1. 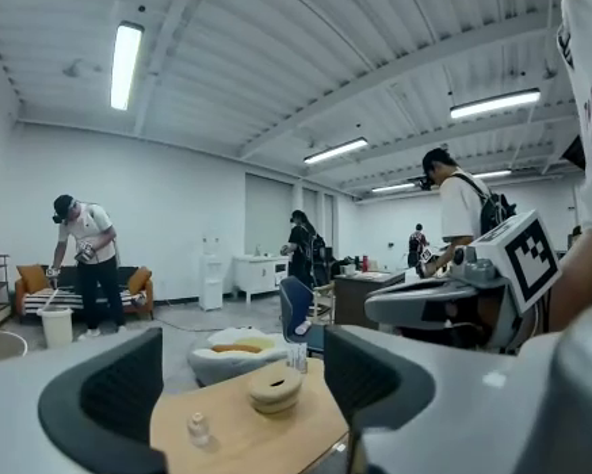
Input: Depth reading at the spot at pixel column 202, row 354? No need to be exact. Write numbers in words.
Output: One hundred eight centimetres.
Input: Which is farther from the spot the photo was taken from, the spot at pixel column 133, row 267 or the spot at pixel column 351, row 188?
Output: The spot at pixel column 351, row 188.
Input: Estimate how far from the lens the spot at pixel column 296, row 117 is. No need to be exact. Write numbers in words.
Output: Two hundred sixty-eight centimetres.
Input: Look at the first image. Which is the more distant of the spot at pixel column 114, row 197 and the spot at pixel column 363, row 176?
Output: The spot at pixel column 363, row 176.
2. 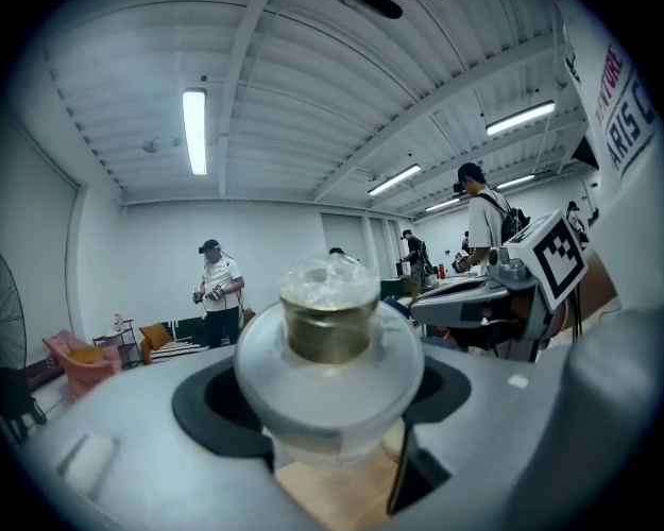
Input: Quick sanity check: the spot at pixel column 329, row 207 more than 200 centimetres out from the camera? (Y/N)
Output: Y.
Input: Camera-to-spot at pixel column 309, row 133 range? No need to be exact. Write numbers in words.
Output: One hundred seventy-five centimetres.
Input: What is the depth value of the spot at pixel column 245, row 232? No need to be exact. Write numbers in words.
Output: Two hundred seventy-nine centimetres.
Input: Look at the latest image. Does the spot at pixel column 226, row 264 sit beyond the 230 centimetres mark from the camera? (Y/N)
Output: N.
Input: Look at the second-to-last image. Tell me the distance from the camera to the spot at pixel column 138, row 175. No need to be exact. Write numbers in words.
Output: Two hundred fifty centimetres.
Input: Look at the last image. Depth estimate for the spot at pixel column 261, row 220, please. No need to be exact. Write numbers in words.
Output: Two hundred ninety-nine centimetres.
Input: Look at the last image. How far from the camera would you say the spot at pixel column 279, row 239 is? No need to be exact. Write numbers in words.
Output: Three hundred eighteen centimetres.
